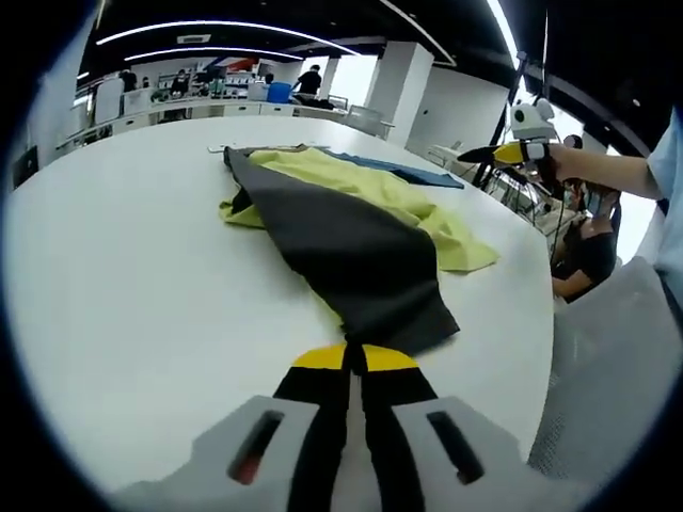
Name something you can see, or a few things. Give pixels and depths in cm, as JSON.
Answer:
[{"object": "grey sleeve", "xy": [347, 256], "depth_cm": 14.3}]

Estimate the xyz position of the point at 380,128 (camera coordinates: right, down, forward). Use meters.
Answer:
(0.386, -1.657, 2.704)

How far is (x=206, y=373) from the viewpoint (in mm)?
87

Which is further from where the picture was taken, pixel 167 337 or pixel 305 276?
pixel 305 276

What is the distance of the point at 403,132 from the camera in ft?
13.13

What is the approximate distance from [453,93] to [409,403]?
5353 millimetres

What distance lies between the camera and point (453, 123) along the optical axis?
384.0cm

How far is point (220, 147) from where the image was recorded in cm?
36.9

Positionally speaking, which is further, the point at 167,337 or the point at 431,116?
the point at 431,116

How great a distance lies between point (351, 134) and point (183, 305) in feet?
2.67

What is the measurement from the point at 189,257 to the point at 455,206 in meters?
0.44

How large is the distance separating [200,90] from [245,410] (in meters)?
6.33

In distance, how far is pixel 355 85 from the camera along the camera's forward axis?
4.42 metres

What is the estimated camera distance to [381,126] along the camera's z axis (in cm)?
271.8

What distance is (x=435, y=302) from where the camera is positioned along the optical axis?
0.16 meters

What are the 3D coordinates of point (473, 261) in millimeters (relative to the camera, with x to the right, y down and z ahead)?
(144, 12, 239)

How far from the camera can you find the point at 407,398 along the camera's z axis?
63 millimetres

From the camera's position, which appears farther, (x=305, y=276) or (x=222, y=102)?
(x=222, y=102)
